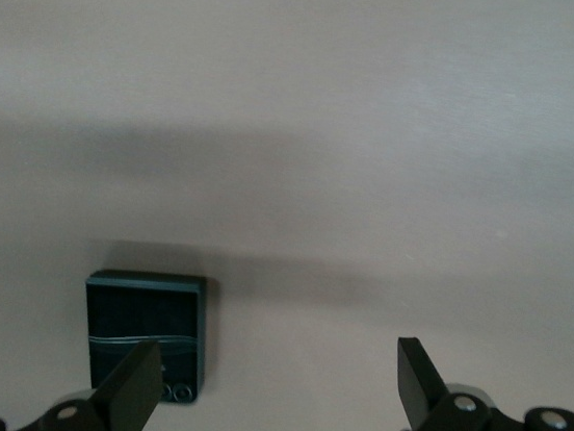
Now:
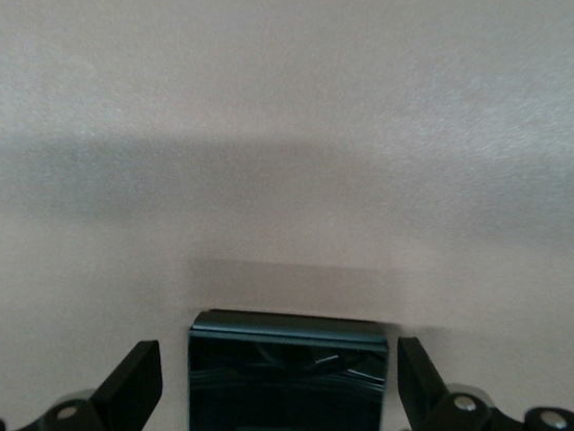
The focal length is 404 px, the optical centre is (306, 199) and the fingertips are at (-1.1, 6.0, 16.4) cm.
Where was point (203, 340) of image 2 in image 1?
[99, 289]
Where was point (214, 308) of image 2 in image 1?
[108, 268]
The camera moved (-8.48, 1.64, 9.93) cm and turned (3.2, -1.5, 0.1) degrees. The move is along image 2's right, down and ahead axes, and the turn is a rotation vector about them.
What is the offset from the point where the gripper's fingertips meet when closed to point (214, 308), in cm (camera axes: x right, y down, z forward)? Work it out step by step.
Same point in image 1: (108, 268)
Lens distortion: small
Without the rotation = (108, 268) rotated by (-3.2, 1.5, -0.1) degrees = (119, 291)
Shift in x = 119 − 214 = -95 px
Pixels from centre = 119 − 306 = -187 px
Depth = (focal length × move right − pixels from centre × move ahead) ÷ shift = (404 × (-8.48) − (-187) × 9.93) ÷ (-95) = (-3425.92 − (-1856.91)) ÷ (-95) = -1569.01 ÷ (-95) = 16.5 cm
Right of the camera = (x − centre x) × depth ÷ focal length = (214 − 306) × 16.5 ÷ 404 = -3.8 cm
Down from the camera = (y − centre y) × depth ÷ focal length = (308 − 199) × 16.5 ÷ 404 = 4.5 cm
Offset = (right, down, depth) − fingertips = (-3.8, 4.5, 16.5) − (-1.1, 6.0, 16.4) = (-2.7, -1.5, 0.1) cm
Between the fingers? maybe
